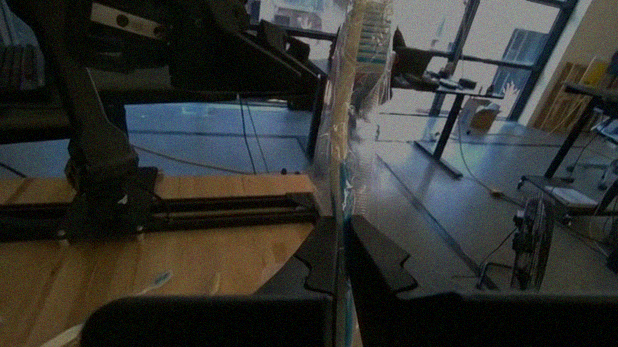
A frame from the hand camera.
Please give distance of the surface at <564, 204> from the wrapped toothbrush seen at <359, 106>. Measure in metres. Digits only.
3.1
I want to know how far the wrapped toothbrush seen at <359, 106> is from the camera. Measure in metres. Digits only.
0.1
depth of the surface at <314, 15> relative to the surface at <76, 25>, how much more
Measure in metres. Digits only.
3.2
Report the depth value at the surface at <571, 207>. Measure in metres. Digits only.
2.5
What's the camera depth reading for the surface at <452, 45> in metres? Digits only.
4.1
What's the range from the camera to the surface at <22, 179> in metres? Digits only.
0.6
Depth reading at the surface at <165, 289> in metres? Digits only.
0.4
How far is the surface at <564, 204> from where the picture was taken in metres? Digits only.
2.5
